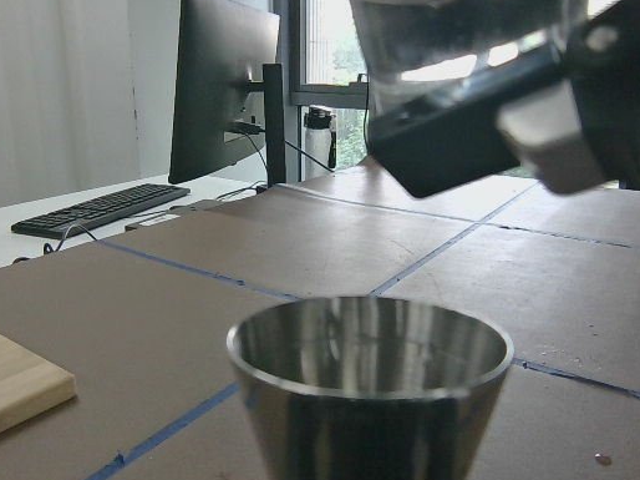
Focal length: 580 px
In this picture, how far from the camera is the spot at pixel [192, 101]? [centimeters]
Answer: about 96.7 cm
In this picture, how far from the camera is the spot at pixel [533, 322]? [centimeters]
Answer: about 56.1 cm
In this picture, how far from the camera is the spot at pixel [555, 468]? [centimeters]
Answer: about 36.0 cm
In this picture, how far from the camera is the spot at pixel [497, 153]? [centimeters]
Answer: about 16.9 cm
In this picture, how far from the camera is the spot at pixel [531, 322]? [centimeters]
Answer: about 56.1 cm
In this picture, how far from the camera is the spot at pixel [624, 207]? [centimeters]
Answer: about 99.9 cm
